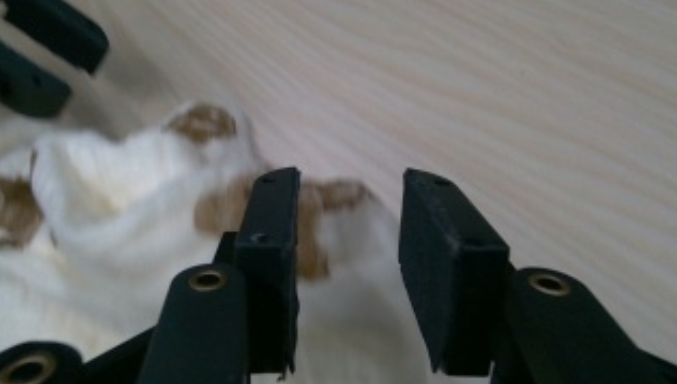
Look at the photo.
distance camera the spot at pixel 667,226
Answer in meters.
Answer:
I'd estimate 0.178 meters.
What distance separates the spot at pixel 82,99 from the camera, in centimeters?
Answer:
It's 22.5 centimeters away.
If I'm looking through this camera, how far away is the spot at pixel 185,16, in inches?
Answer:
The spot at pixel 185,16 sits about 10.2 inches away.
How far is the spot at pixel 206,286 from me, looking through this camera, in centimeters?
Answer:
It's about 6.7 centimeters away.
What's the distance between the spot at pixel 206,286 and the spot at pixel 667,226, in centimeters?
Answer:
Around 17.7 centimeters, point to point.
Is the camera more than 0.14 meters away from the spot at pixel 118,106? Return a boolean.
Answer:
true
